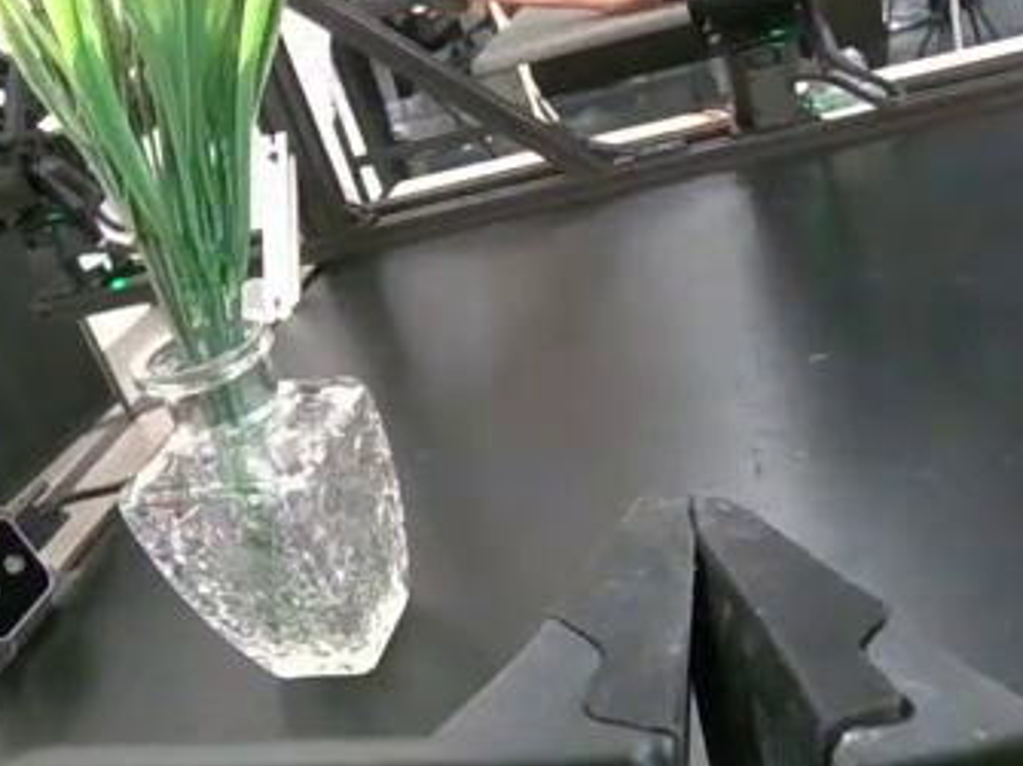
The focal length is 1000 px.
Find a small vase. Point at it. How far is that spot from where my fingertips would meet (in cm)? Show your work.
Where the fingertips would meet: at (709, 533), depth ~ 10.9 cm
Small vase: at (261, 502), depth ~ 30.5 cm
Forward = object depth - fingertip depth = 30.5 - 10.9 = 19.6 cm
Right of the fingertips ~ -11.9 cm
Down from the fingertips ~ 2.4 cm
Distance = sqrt(forward**2 + right**2 + down**2) = sqrt(19.6**2 + (-11.9)**2 + 2.4**2) = 23.1 cm
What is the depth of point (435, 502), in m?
0.431
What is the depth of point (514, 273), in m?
0.656
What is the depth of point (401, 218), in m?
0.786
